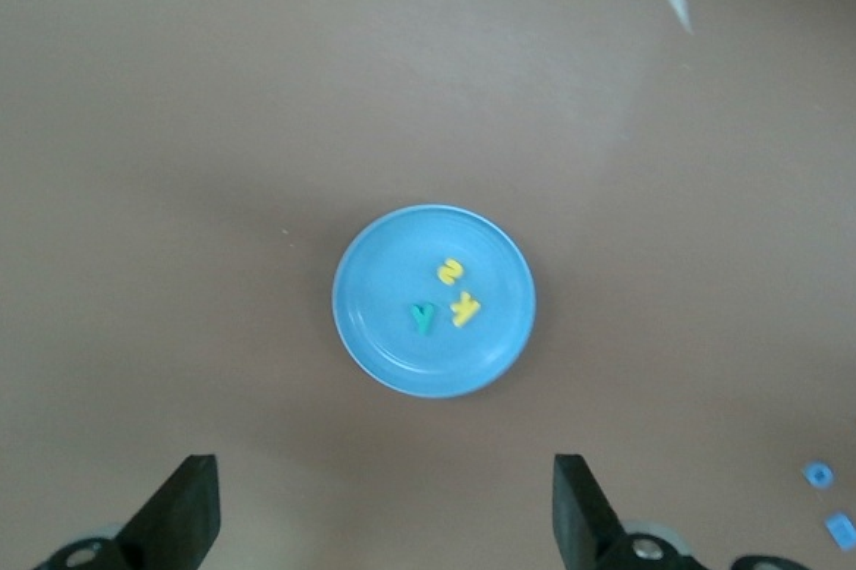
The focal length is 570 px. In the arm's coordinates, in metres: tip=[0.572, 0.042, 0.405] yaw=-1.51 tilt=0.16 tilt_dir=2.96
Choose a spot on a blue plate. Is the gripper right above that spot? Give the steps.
Blue plate: at (427, 349)
Going straight down, the gripper lands at: (428, 217)
Gap right in the picture ≈ -0.003 m
Gap up in the picture ≈ -0.138 m
Picture right, in the arm's axes = (cos(yaw), sin(yaw)) = (cos(-1.51), sin(-1.51)) = (0.061, -0.998)
Picture up, in the arm's axes = (-sin(yaw), cos(yaw)) = (0.998, 0.061)
Move = gap right × picture right + gap up × picture up = -0.003 × (0.061, -0.998) + (-0.138) × (0.998, 0.061) = (-0.138, -0.005) m
New position = tip + move = (0.572, 0.042) + (-0.138, -0.005) = (0.434, 0.037) m
Length of the move = √((-0.138)² + (-0.005)²) = 0.138 m
Lined up (within 0.02 m)? 0.138 ≥ 0.02, so no
